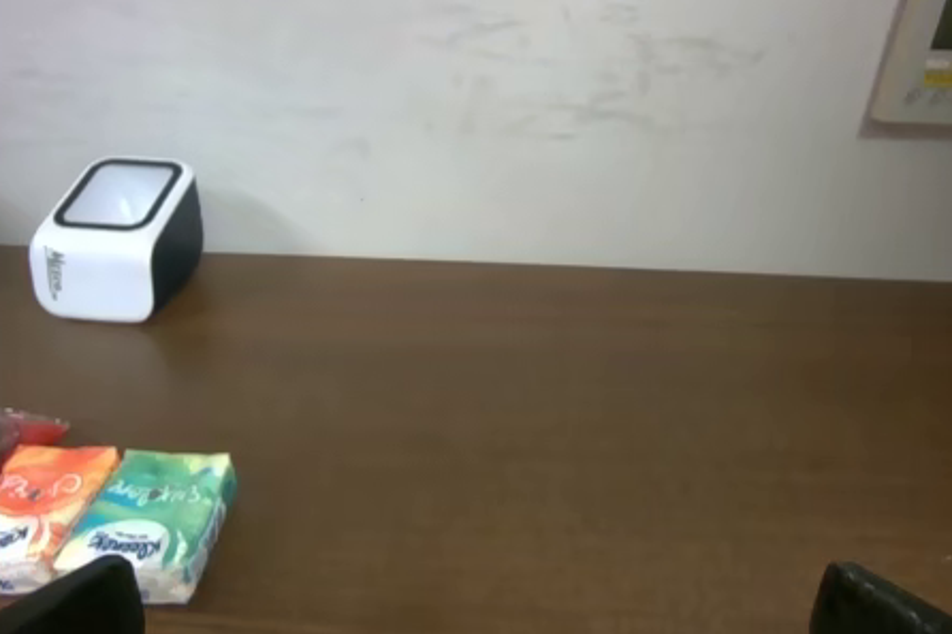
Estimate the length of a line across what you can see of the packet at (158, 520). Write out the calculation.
Physical size ≈ 5.6 cm
Opposite edges: (98, 496), (213, 543)
Size in the image = sqrt((213 - 98)^2 + (543 - 496)^2) = 124 px
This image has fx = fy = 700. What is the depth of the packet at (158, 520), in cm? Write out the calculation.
Distance = focal length * physical size / size in the image = 700 * 5.6 / 124 = 31.6 cm
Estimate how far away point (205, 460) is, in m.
0.334
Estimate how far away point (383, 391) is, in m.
0.442
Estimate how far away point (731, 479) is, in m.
0.382
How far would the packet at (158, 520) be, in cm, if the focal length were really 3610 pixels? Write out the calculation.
Distance = focal length * physical size / size in the image = 3610 * 5.6 / 124 = 163.0 cm
